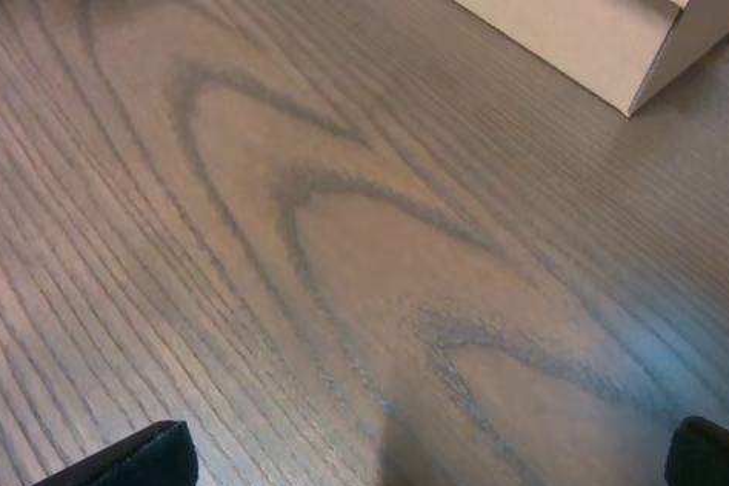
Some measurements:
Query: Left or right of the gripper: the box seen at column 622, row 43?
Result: right
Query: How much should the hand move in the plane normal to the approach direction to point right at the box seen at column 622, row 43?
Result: Right 8.9 cm; up 7.3 cm
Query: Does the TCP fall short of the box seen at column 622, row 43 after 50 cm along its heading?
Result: No
